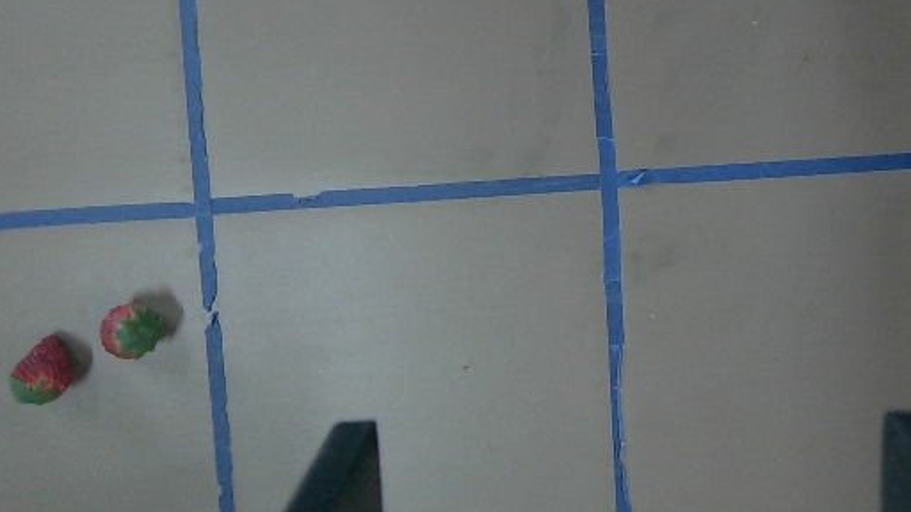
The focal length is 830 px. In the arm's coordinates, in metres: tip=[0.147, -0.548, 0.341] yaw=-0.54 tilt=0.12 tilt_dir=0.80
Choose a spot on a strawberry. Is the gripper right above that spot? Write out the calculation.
Strawberry: at (45, 374)
Spot straight below the gripper: (575, 240)
Error right in the image ≈ -0.307 m
Error up in the image ≈ -0.067 m
Image right, in the arm's axes = (cos(yaw), sin(yaw)) = (cos(-0.54), sin(-0.54)) = (0.858, -0.514)
Image up, in the arm's axes = (-sin(yaw), cos(yaw)) = (0.514, 0.858)
Move = error right × image right + error up × image up = -0.307 × (0.858, -0.514) + (-0.067) × (0.514, 0.858) = (-0.298, 0.100) m
Target = tip + move = (0.147, -0.548) + (-0.298, 0.100) = (-0.151, -0.448) m
Length of the move = √((-0.298)² + 0.100²) = 0.314 m
Lined up (within 0.02 m)? 0.314 ≥ 0.02, so no
